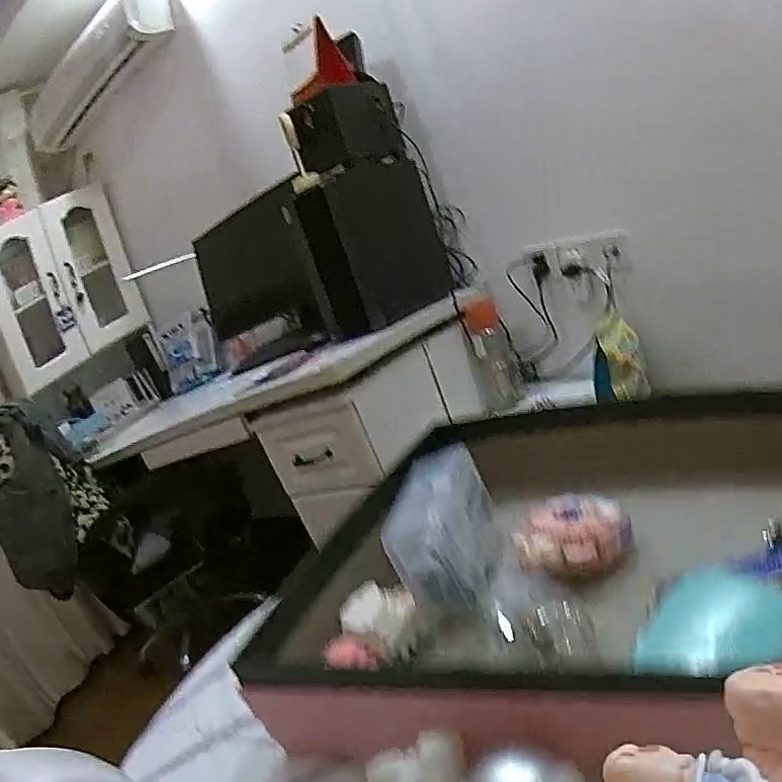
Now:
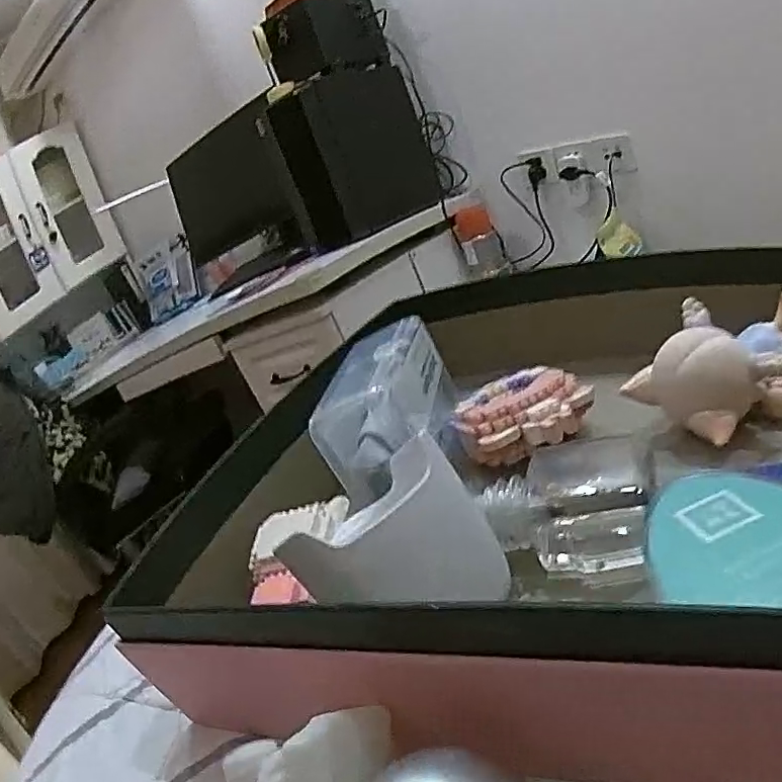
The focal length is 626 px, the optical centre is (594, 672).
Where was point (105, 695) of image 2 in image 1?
[200, 731]
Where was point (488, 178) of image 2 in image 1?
[495, 272]
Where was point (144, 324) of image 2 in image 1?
[164, 393]
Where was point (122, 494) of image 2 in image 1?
[143, 558]
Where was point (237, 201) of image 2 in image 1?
[260, 282]
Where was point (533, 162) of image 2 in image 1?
[537, 258]
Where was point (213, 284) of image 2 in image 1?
[234, 361]
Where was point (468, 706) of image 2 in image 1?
[519, 732]
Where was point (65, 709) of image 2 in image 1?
[157, 742]
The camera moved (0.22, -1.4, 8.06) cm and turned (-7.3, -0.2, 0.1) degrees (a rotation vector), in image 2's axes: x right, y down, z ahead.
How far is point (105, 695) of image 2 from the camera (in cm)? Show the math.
Match in image 1: (200, 731)
Lens distortion: too large to triangulate
Estimated depth ≈ 22.0 cm
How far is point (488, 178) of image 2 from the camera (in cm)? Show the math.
Match in image 1: (495, 272)
Lens distortion: too large to triangulate
Estimated depth ≈ 102.0 cm
